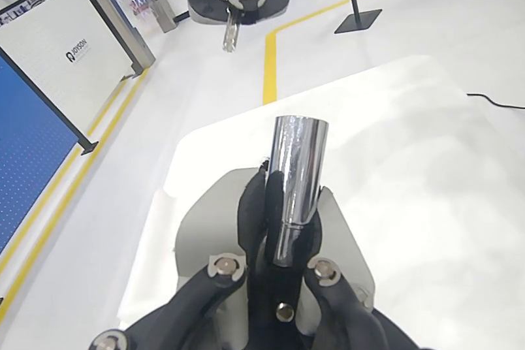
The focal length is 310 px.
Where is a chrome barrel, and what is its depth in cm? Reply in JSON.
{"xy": [298, 185], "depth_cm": 10.8}
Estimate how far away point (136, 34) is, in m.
3.71
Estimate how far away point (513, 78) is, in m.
1.35
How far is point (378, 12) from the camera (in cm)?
231.3
